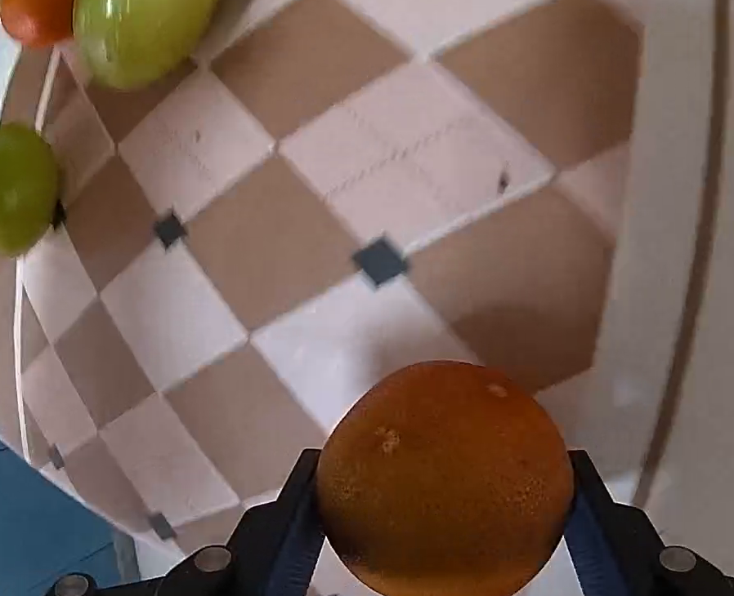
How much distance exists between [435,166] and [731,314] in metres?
0.091

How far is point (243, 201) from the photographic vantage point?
16.4 cm

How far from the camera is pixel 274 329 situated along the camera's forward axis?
0.528 feet

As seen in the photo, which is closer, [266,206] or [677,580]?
[677,580]

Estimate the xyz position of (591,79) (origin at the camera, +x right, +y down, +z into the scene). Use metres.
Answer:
(0.059, -0.061, 0.118)

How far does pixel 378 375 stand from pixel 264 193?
2.72 inches

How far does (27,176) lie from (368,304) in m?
0.158

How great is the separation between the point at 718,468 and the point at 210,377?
0.166 m

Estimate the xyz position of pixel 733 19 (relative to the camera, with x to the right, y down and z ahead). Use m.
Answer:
(0.099, -0.083, 0.099)

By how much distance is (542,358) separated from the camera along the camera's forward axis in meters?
0.127

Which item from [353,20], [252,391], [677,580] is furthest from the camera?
[252,391]

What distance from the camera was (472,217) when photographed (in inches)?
5.26

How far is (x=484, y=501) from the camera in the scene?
8.4cm

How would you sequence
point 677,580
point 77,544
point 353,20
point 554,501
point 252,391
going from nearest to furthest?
point 677,580 < point 554,501 < point 353,20 < point 252,391 < point 77,544

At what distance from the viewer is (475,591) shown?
8.5 cm

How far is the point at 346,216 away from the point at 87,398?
156mm

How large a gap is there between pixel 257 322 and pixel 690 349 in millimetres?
130

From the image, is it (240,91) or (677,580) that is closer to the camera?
(677,580)

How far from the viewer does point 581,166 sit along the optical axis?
0.121m

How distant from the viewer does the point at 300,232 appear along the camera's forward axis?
15.6 centimetres

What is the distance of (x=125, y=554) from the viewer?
964 mm

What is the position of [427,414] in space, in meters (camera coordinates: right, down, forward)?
(0.011, 0.022, 0.092)

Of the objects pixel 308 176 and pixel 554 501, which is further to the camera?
pixel 308 176
